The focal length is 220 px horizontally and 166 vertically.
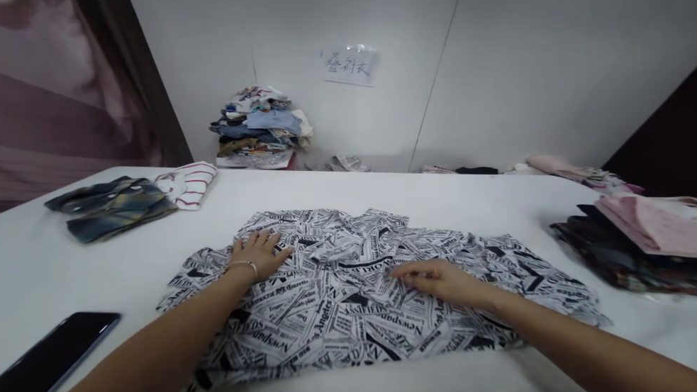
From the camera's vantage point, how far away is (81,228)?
46.7 cm

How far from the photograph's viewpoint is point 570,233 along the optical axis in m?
0.567

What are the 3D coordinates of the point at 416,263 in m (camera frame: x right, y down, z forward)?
(0.108, 0.141, 0.365)

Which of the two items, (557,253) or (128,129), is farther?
(128,129)

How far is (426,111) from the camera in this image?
1.371m

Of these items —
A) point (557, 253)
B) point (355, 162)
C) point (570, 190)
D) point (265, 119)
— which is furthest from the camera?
point (355, 162)

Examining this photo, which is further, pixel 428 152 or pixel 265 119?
pixel 428 152

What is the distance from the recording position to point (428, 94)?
4.255 ft

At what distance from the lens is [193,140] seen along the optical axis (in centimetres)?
142.6

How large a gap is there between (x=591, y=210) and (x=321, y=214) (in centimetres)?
64.6

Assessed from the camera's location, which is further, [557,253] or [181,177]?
[181,177]

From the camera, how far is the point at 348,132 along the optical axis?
1438 mm

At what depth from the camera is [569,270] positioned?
1.642 feet

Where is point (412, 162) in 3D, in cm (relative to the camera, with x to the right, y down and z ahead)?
(47.1, -33.4, 163.3)

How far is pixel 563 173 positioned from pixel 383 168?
1376mm

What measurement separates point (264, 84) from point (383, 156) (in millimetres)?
946

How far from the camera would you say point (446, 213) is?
0.683 meters

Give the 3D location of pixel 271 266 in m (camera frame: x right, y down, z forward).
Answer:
(-0.151, 0.181, 0.438)

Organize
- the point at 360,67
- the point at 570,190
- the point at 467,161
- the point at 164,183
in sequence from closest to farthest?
1. the point at 164,183
2. the point at 570,190
3. the point at 360,67
4. the point at 467,161

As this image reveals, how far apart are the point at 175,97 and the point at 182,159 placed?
0.574 metres

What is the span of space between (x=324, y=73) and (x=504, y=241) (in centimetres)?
132.0

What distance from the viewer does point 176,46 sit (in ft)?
3.383

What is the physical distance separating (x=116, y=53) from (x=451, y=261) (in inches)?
84.32
